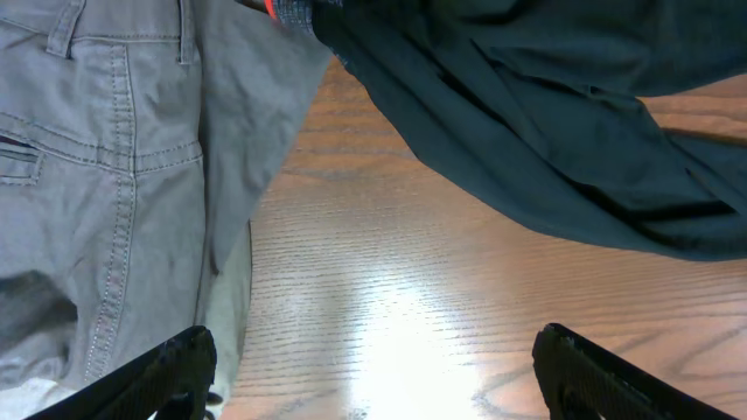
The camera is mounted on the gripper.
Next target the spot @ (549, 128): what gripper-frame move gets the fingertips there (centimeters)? right: 13.4; up: 0.0; forward: 22.1
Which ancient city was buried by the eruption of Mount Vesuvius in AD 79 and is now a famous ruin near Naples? It was Pompeii.
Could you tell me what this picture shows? Grey and dark fabric items lie on a brown wood-grain surface, with two dark gripper fingers reaching in from the bottom.
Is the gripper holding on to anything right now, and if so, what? Nothing that can be seen
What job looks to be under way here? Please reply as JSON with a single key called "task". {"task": "handling or sorting clothes"}
